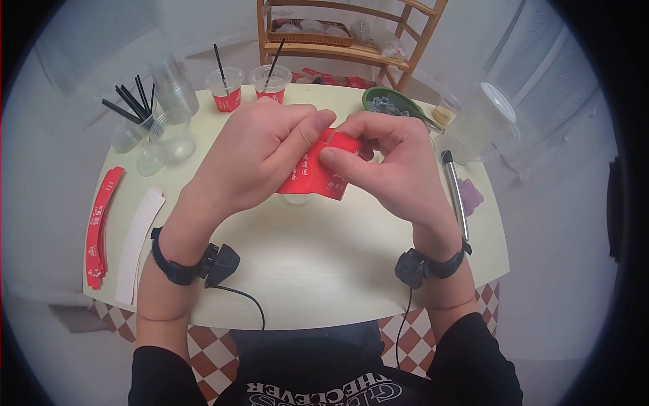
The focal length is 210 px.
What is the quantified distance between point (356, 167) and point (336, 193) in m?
0.047

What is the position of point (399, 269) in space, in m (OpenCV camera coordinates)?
(0.112, 0.071, 0.224)

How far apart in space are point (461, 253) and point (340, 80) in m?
1.099

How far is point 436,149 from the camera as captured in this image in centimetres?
45.5

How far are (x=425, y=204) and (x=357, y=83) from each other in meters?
1.088

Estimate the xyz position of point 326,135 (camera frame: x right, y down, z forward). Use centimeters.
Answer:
(1.8, -6.4, 17.1)

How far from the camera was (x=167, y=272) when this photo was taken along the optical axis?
0.639 ft

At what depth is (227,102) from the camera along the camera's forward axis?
418 mm

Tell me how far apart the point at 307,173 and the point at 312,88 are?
1.456 feet

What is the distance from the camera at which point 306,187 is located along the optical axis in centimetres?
18.8

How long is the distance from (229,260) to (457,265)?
0.924ft

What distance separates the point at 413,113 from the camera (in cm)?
45.8

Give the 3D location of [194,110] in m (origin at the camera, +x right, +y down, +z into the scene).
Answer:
(-0.297, -0.265, 0.450)

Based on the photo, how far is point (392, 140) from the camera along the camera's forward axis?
6.15 inches

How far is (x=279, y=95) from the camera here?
0.428 m

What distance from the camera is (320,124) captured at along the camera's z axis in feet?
0.492

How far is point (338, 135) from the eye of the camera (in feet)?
0.538
